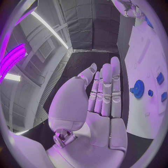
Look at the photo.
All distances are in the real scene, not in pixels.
the spot at pixel [88, 42] ↔ the spot at pixel [100, 34] distance - 0.334 m
farther from camera (the spot at pixel [66, 57] vs the spot at pixel [100, 34]) - The spot at pixel [66, 57]
the spot at pixel [45, 79]/the spot at pixel [91, 38] farther from lens - The spot at pixel [45, 79]
Euclidean the spot at pixel [91, 38]–the spot at pixel [82, 64] - 0.564 m
